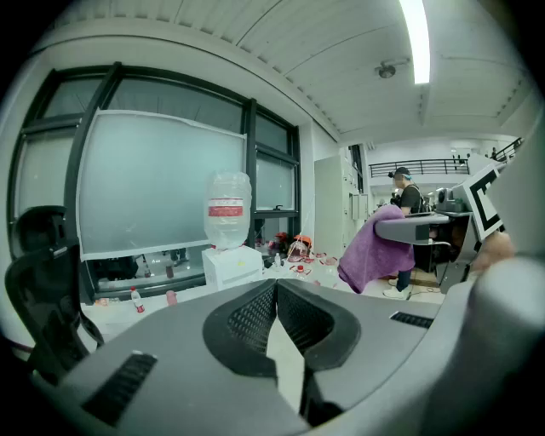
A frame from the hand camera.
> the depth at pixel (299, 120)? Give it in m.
It's about 1.810 m away.
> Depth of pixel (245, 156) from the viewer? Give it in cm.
138.2 cm.
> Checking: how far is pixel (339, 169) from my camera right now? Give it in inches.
That's 60.3 in.
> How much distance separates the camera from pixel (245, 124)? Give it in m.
I'd say 1.379 m.
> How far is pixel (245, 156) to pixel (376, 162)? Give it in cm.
Somewhere around 790.8 cm.
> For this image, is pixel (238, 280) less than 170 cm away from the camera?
Yep.
